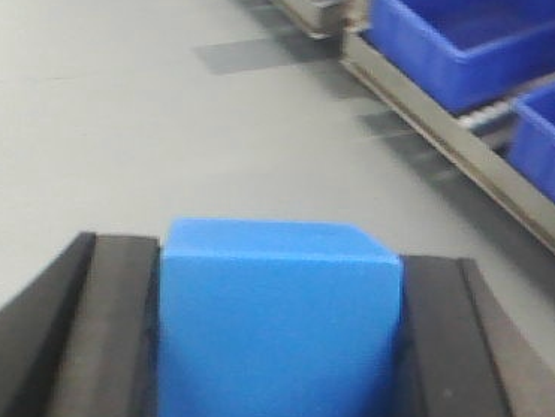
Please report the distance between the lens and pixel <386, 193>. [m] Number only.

1.66

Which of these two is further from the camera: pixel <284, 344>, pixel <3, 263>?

pixel <3, 263>

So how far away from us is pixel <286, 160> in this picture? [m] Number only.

1.66

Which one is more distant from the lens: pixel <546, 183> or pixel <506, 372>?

pixel <546, 183>

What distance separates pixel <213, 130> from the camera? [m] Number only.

1.67

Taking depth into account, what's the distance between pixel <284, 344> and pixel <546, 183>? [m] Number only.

1.37

